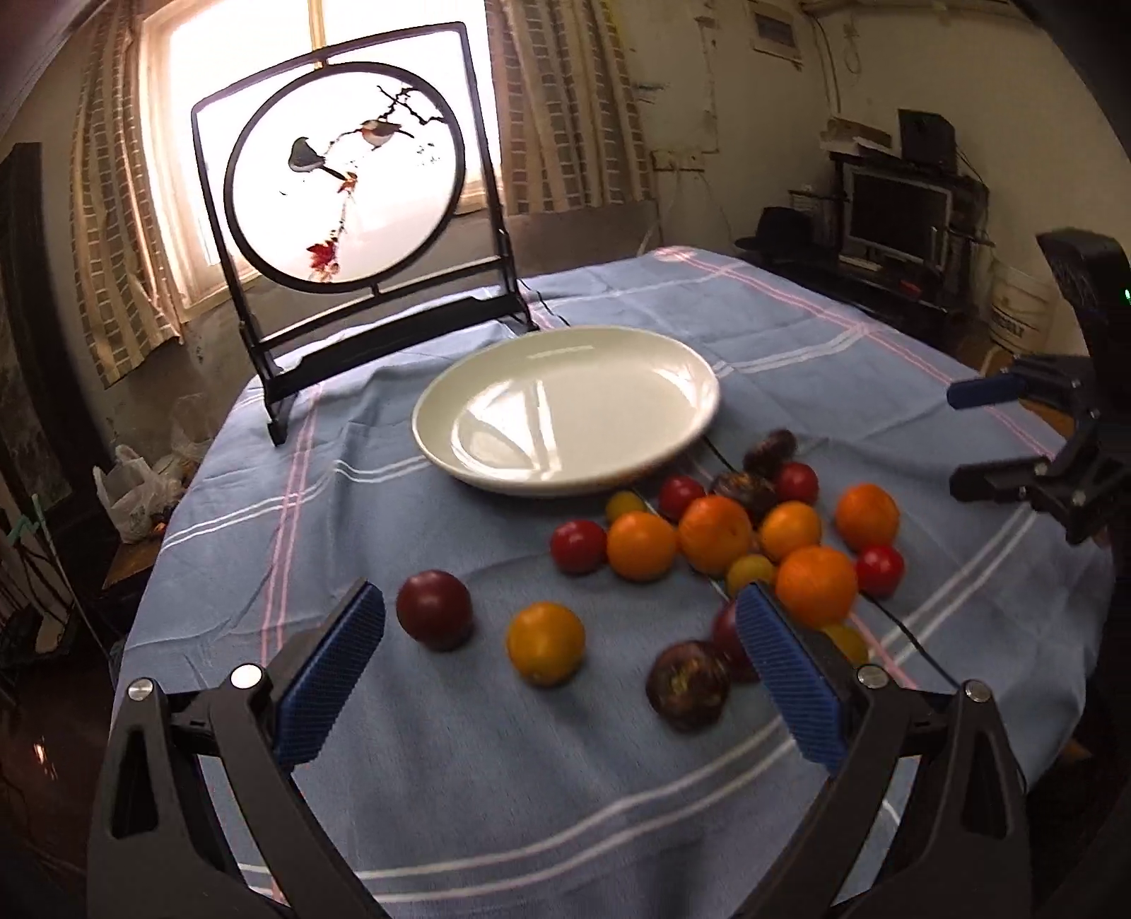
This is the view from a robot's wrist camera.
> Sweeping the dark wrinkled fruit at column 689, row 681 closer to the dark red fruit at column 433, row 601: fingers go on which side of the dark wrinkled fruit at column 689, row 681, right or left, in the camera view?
right
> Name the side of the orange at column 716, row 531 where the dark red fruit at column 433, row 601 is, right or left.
left
